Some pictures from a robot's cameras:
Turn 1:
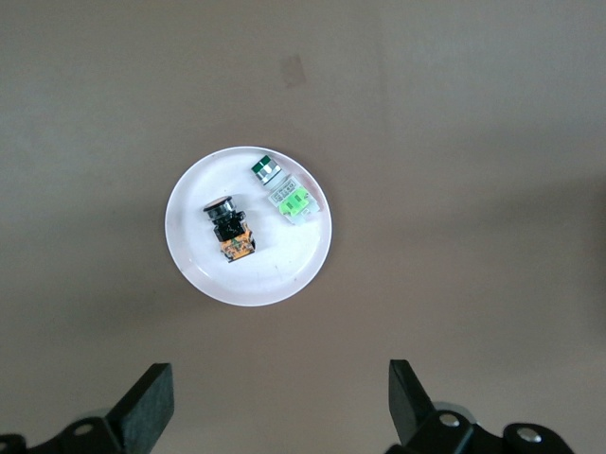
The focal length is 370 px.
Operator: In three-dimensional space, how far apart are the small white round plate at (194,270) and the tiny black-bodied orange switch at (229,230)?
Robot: My estimate is 0.075 m.
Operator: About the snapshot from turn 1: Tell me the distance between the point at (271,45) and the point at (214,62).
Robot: 0.062 m or so.
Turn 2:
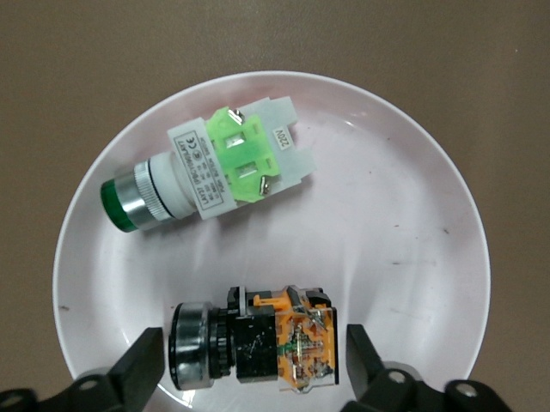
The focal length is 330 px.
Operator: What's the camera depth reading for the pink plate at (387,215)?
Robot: About 0.156 m.
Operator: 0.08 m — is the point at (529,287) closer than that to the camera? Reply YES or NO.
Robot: NO
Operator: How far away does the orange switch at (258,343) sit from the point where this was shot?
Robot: 0.130 m from the camera.
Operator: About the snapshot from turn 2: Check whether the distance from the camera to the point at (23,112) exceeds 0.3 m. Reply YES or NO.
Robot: NO
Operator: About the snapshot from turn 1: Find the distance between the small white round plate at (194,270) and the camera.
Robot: 0.430 m, roughly.
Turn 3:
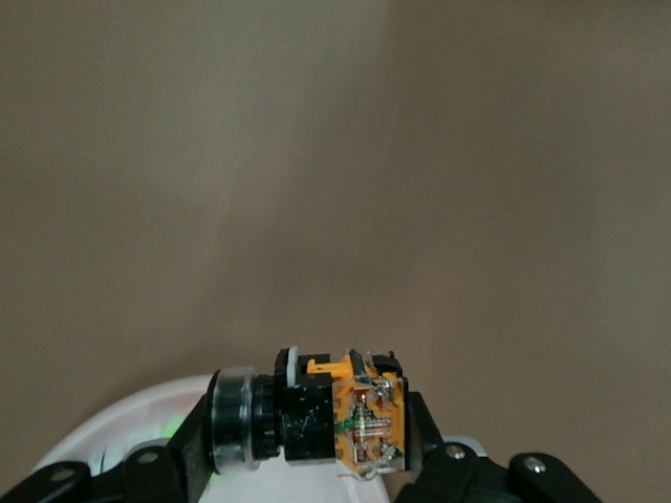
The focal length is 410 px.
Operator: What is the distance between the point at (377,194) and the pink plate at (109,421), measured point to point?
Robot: They're about 0.187 m apart.
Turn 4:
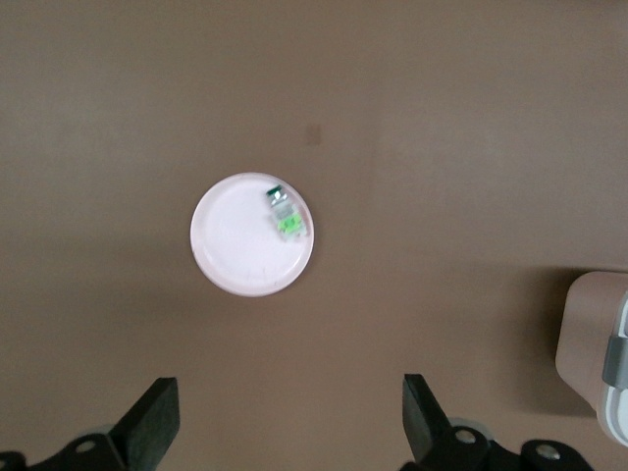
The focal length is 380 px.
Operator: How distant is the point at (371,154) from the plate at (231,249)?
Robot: It comes to 0.261 m.
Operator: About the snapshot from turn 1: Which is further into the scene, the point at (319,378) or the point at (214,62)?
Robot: The point at (319,378), by depth.
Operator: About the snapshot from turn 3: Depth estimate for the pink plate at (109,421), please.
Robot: 0.188 m from the camera.
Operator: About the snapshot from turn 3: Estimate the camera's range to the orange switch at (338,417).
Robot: I'd say 0.131 m.
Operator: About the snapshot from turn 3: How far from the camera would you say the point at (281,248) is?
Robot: It's about 0.233 m away.
